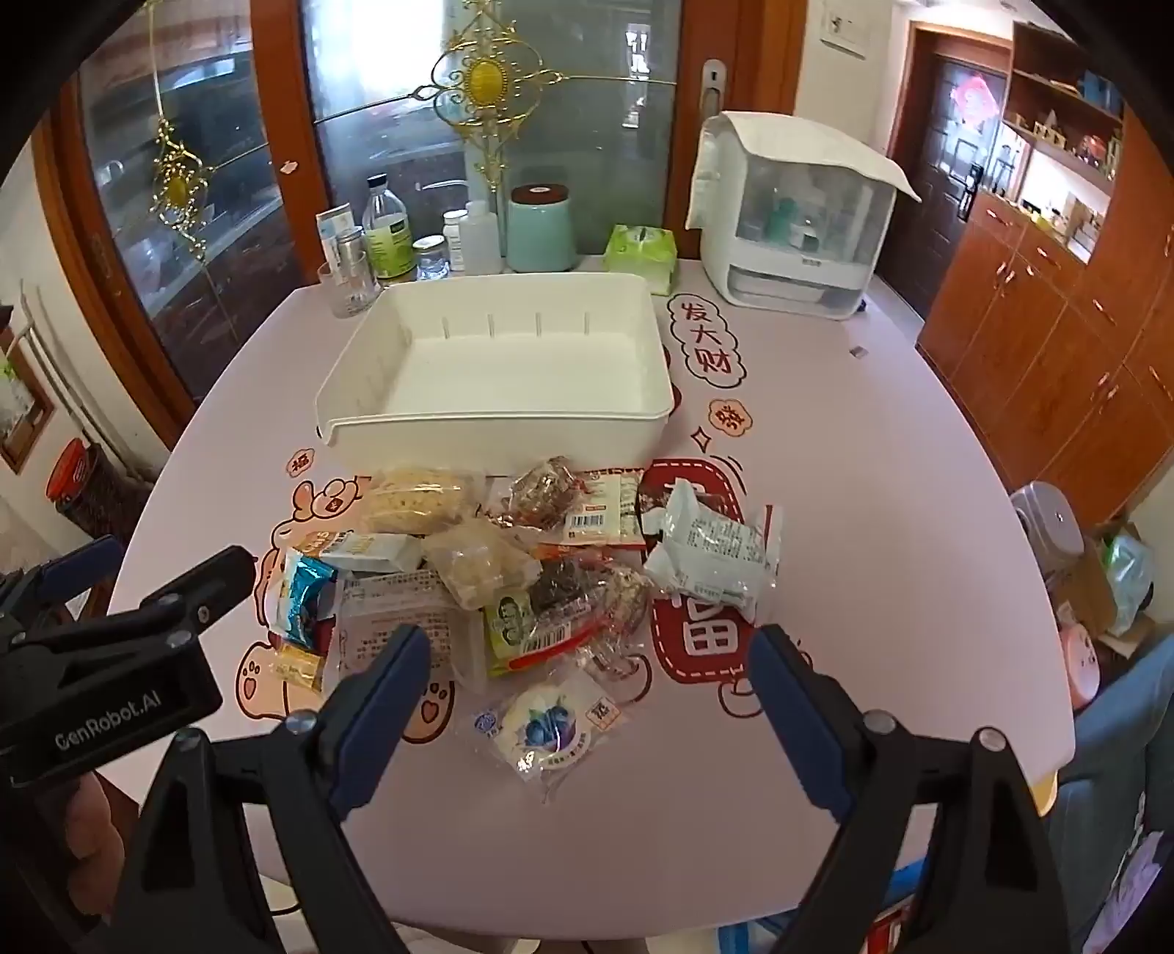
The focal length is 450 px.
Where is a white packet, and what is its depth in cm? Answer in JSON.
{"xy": [711, 558], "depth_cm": 30.1}
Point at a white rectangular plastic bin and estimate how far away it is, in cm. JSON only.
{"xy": [486, 372], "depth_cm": 49.6}
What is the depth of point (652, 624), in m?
0.33
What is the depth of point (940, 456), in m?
0.45
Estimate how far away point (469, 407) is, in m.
0.46
